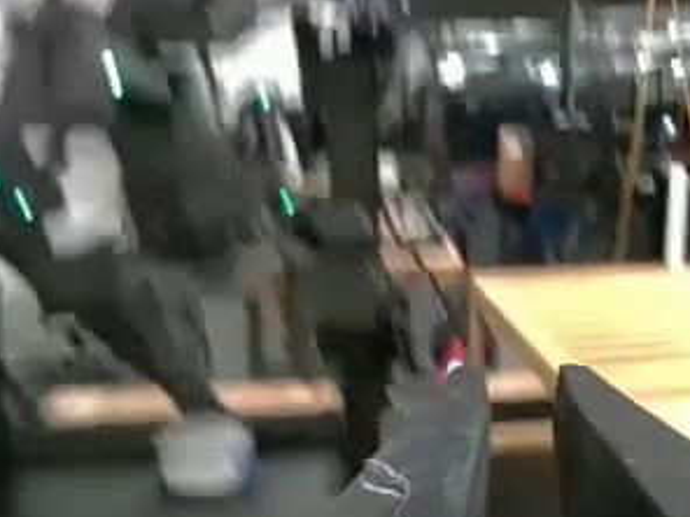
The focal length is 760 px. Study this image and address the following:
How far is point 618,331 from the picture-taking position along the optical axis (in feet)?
1.599

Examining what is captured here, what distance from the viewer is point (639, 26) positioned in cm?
424.3

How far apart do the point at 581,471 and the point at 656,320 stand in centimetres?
47.6

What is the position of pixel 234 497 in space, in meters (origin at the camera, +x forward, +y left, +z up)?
(0.657, 0.091, -0.203)

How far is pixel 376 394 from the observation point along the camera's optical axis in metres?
0.755

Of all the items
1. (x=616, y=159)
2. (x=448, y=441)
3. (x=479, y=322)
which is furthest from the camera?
(x=616, y=159)

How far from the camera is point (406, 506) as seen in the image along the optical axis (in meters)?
0.065

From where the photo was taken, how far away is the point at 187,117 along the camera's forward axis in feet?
1.590

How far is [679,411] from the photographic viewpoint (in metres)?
0.349

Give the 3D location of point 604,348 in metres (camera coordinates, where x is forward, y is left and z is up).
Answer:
(0.453, -0.163, -0.056)

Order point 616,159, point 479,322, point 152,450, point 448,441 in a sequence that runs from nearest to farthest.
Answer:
point 448,441 → point 479,322 → point 152,450 → point 616,159

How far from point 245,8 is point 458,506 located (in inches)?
18.57

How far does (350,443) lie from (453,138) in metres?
3.805

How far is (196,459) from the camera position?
2.213 feet

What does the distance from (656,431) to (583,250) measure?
175.21 inches

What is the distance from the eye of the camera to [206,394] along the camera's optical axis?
746 millimetres

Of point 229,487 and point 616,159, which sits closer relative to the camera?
point 229,487

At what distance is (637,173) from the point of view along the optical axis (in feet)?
14.375

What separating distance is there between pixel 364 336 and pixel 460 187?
3.816 meters

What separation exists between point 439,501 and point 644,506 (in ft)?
0.062

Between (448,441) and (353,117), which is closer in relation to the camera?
(448,441)

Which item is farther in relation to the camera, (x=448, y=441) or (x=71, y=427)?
(x=71, y=427)

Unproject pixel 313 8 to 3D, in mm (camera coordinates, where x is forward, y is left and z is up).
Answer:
(639, 23, 207)
